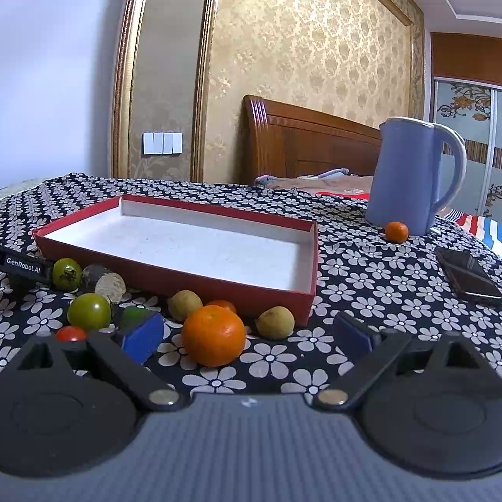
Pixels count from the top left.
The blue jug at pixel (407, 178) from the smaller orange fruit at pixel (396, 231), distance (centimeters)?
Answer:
12.8 cm
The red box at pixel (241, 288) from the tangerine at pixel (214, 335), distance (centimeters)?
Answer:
6.1 cm
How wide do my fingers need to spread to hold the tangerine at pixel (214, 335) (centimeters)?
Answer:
4.3 cm
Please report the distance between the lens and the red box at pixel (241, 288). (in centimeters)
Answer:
22.9 cm
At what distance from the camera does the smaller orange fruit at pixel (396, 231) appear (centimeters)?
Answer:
45.0 cm
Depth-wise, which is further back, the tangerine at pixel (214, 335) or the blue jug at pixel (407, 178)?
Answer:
The blue jug
